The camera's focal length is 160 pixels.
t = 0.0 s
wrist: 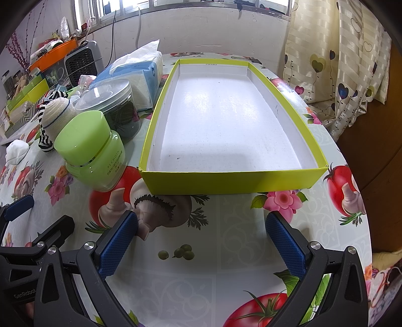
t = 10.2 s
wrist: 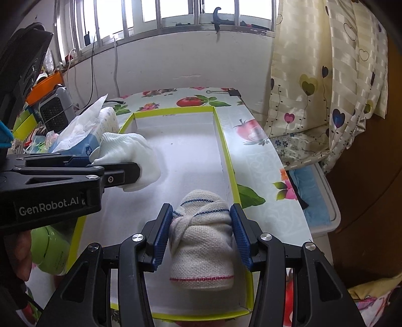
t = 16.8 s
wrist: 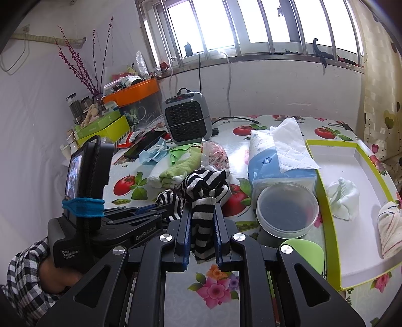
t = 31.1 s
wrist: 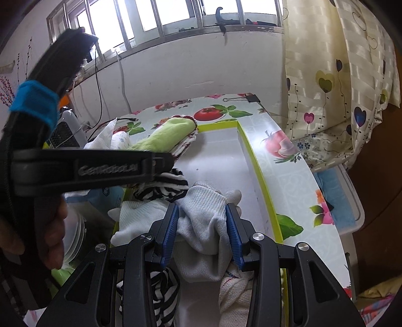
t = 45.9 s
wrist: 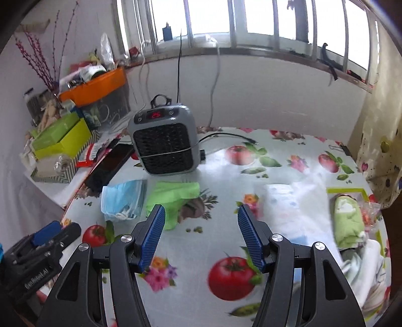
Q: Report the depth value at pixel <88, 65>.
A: 0.364 m
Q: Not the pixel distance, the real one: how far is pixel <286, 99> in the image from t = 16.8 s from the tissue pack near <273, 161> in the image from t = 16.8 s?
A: 0.501 m
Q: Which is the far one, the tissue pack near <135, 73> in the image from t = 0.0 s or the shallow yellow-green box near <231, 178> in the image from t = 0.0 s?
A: the tissue pack
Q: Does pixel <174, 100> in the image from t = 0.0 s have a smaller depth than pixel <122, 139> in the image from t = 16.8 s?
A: yes
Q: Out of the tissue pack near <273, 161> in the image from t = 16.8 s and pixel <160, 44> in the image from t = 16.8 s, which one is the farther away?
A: pixel <160, 44> in the image from t = 16.8 s
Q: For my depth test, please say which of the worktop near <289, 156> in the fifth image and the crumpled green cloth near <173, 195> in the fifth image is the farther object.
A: the worktop
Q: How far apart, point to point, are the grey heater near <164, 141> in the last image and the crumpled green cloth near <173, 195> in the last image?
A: 0.090 m
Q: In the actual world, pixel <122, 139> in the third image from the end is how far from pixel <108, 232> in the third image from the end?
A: 0.520 m
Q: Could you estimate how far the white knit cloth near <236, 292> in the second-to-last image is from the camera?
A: 0.070 m
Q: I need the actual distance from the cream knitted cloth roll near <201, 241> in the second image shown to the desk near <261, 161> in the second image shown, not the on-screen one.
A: 0.149 m
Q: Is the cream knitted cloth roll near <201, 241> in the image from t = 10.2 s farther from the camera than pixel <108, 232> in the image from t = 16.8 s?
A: no
